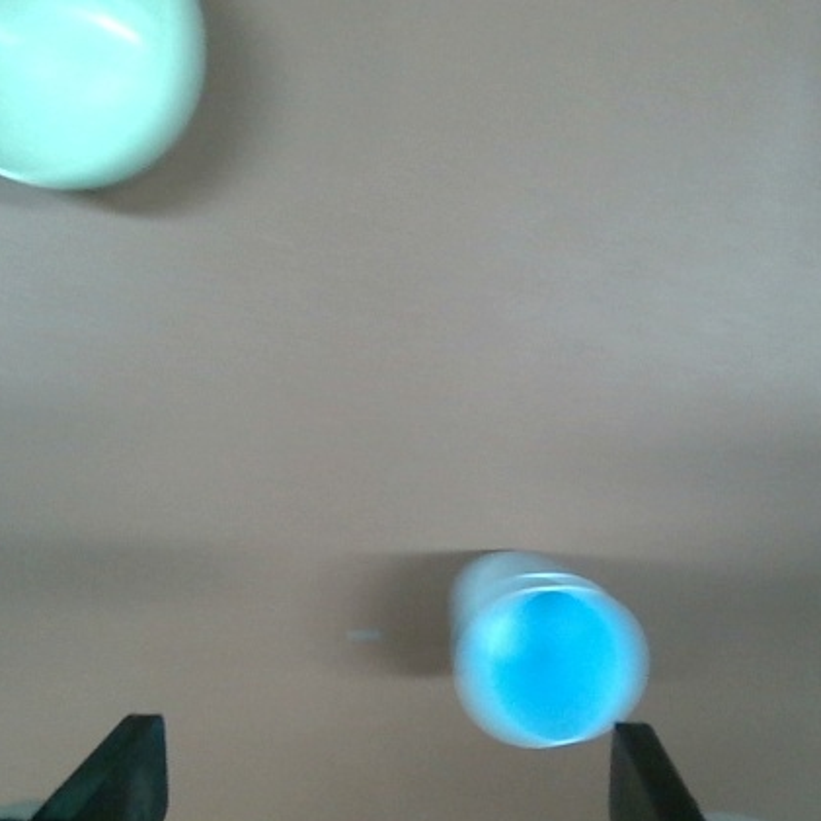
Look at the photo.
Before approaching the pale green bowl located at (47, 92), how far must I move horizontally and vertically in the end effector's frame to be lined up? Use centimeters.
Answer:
18.6 cm left and 23.6 cm up
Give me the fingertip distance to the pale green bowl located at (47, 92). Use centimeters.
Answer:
38.1 cm
